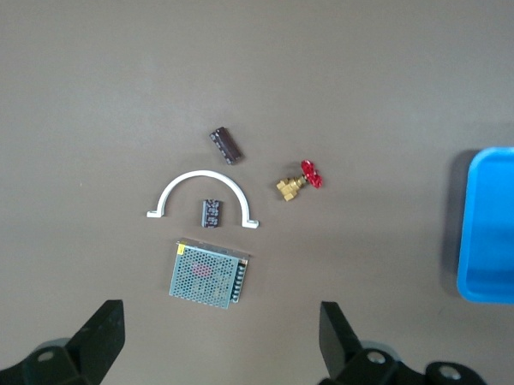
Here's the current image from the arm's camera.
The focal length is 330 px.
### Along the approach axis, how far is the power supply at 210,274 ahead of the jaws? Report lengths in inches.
16.3

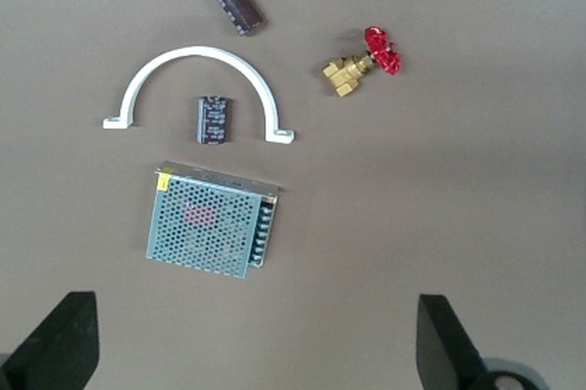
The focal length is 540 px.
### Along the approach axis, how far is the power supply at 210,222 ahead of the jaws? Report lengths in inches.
15.8

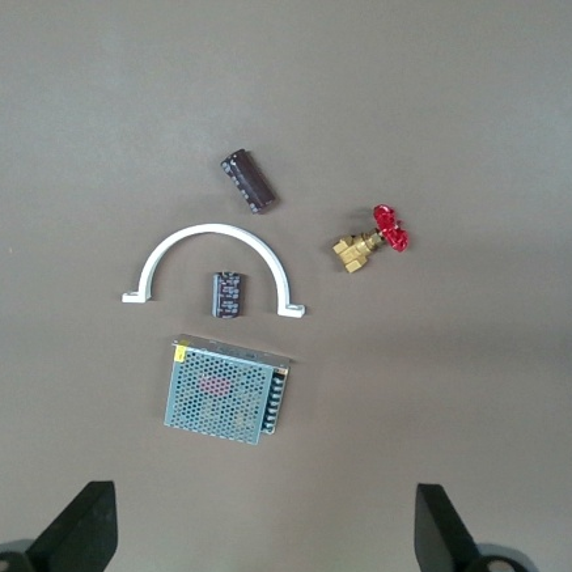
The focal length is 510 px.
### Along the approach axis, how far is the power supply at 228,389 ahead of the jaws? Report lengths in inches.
15.6

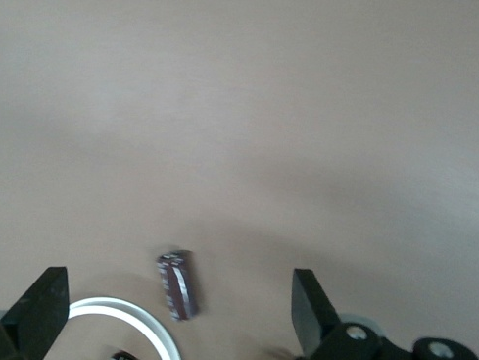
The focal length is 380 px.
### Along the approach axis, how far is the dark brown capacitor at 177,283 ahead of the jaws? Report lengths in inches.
7.7

